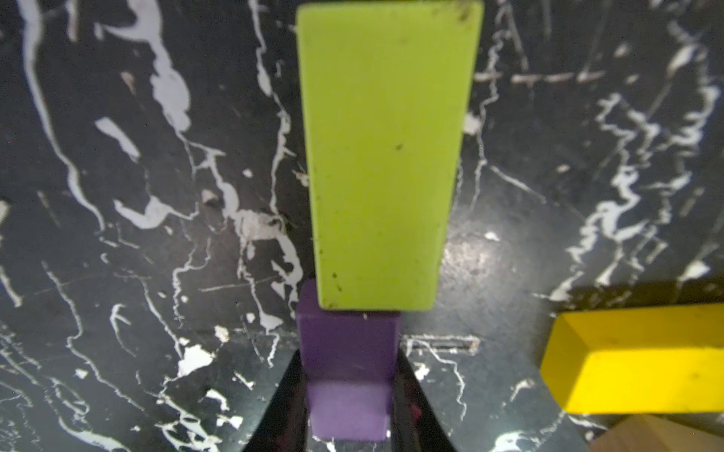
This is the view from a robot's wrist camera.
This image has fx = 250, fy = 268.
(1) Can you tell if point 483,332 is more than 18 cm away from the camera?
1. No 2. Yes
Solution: 1.
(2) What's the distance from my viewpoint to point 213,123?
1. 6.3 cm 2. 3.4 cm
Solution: 1.
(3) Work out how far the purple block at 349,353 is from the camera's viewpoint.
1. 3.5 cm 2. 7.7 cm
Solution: 2.
